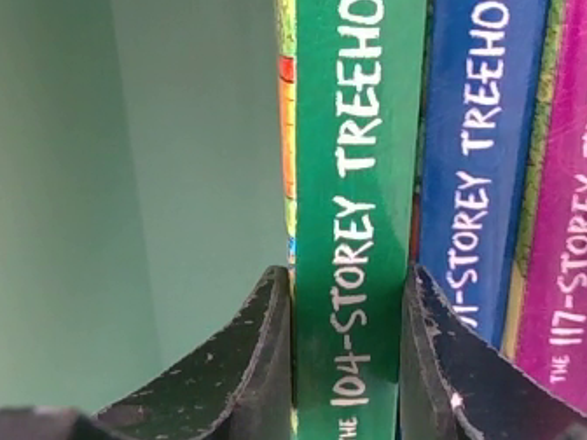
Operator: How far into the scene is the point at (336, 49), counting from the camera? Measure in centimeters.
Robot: It's roughly 10.8 cm from the lens.
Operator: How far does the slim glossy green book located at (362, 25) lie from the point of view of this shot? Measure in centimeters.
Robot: Roughly 10.7 cm from the viewpoint.
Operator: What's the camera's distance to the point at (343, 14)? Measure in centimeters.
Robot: The point at (343, 14) sits about 10.6 cm away.
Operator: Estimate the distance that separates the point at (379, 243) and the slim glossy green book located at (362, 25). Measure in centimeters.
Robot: About 4.0 cm apart.
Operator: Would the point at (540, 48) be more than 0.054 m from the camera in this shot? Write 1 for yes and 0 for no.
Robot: 1
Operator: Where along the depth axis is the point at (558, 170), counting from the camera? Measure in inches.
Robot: Somewhere near 5.2 in.
